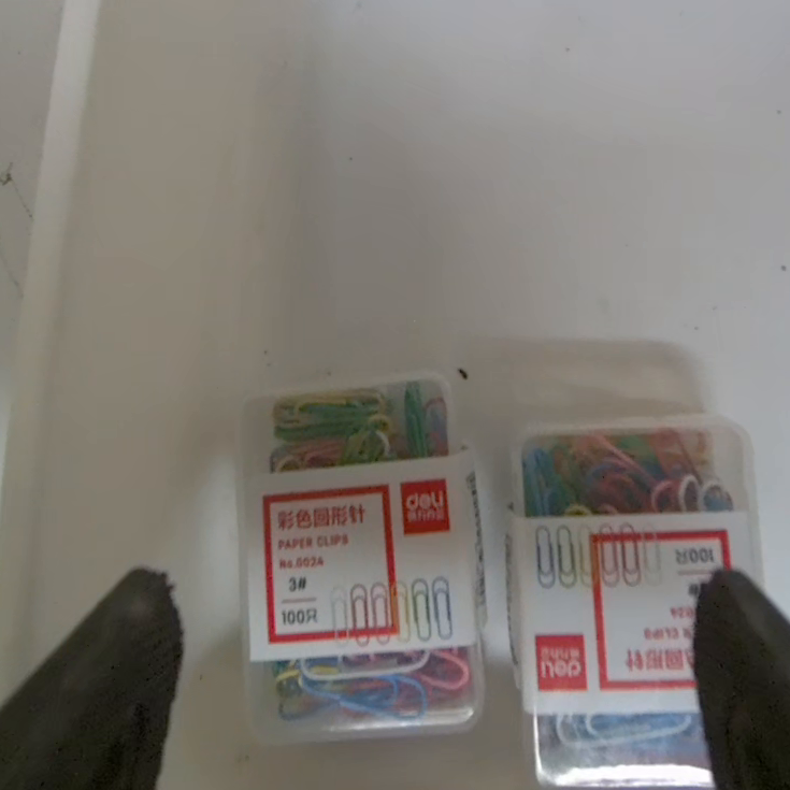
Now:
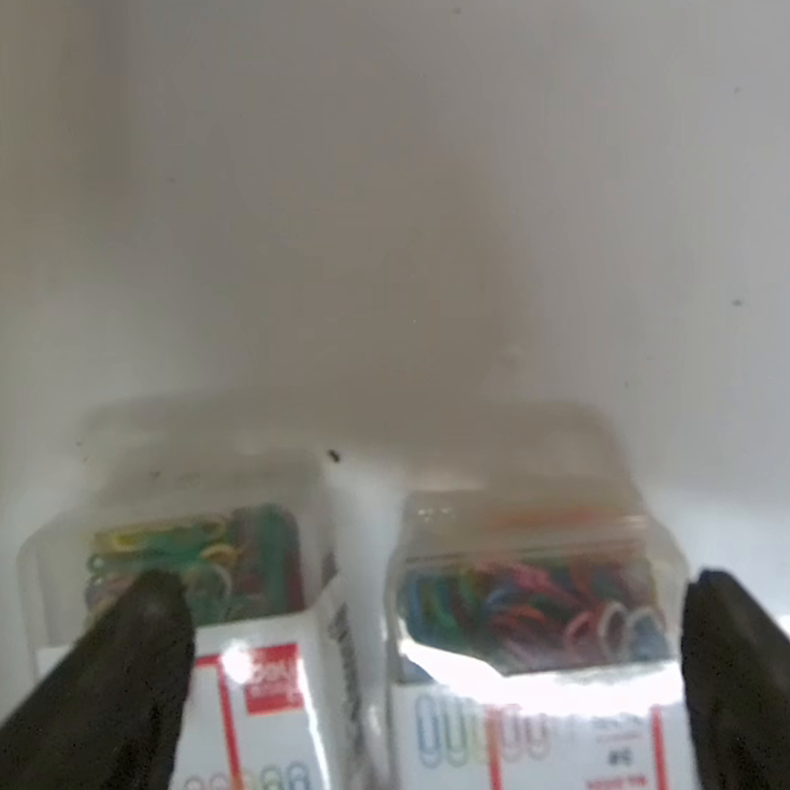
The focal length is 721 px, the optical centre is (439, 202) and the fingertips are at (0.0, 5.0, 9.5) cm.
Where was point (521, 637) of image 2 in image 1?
[615, 501]
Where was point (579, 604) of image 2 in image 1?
[661, 477]
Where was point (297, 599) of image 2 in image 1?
[443, 449]
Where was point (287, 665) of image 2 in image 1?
[437, 497]
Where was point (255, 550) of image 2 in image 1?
[407, 421]
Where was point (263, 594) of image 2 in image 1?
[415, 451]
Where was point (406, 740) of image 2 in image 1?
[527, 565]
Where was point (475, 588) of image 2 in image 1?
[579, 464]
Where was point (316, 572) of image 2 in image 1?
[456, 437]
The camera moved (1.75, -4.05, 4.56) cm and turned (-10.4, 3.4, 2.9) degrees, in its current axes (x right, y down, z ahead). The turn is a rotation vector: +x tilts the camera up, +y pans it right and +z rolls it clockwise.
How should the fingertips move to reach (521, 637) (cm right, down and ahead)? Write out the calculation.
Match in image 1: (615, 501)
Lens distortion: small
With the camera's turn undone = (615, 501) rotated by (10.4, -3.4, -2.9) degrees = (573, 347)
Shift in y = 347 - 637 = -290 px
Pixels from centre = 347 - 202 = 145 px
Depth = (focal length · move down - pixels from centre · move ahead) / shift = (721 · (-4.05) - 145 · 4.56) / (-290) = (-2920.05 - 661.2) / (-290) = -3581.25 / (-290) = 12.3 cm
Right of the camera ≈ 1.4 cm
Down from the camera ≈ 7.0 cm
Offset = (right, down, depth) - fingertips = (1.4, 7.0, 12.3) - (0.0, 5.0, 9.5) = (1.4, 2.0, 2.8) cm
Between the fingers? no
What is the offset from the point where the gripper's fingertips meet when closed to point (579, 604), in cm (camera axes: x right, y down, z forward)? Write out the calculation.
Match in image 1: (661, 477)
Lens distortion: small
With the camera's turn undone = (661, 477) rotated by (10.4, -3.4, -2.9) degrees = (615, 323)
Shift in y = 323 - 604 = -281 px
Pixels from centre = 323 - 202 = 121 px
Depth = (focal length · move down - pixels from centre · move ahead) / shift = (721 · (-4.05) - 121 · 4.56) / (-281) = (-2920.05 - 551.76) / (-281) = -3471.81 / (-281) = 12.4 cm
Right of the camera ≈ 2.4 cm
Down from the camera ≈ 6.5 cm
Offset = (right, down, depth) - fingertips = (2.4, 6.5, 12.4) - (0.0, 5.0, 9.5) = (2.4, 1.5, 2.9) cm
Between the fingers? no
